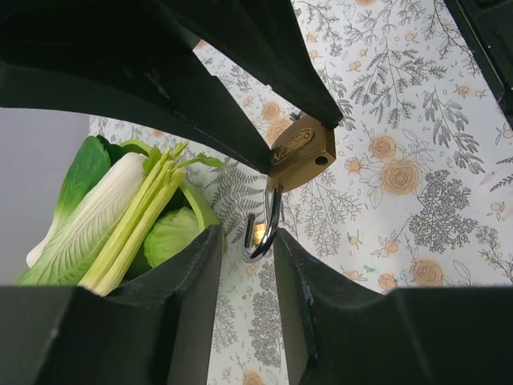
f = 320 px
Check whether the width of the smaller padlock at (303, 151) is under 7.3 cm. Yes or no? yes
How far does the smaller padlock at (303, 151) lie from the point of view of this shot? 13.9 cm
